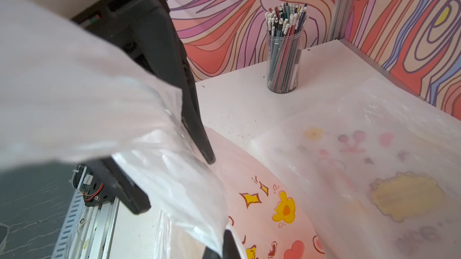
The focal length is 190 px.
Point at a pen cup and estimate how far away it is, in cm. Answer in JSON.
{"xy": [284, 47], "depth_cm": 43.1}
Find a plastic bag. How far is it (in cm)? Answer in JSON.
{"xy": [384, 167], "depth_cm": 34.7}
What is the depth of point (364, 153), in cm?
37.1
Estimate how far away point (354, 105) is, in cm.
44.0
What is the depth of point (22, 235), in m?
0.425
